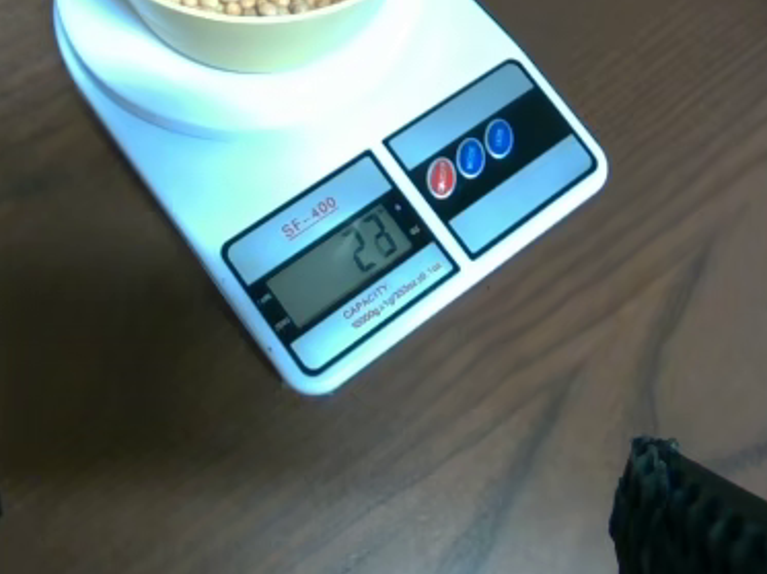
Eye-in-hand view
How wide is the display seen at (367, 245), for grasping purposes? 0.021 m.
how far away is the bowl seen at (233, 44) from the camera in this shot 0.209 m.
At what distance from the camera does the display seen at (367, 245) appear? 0.239 m.
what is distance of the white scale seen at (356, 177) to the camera 0.244 m.
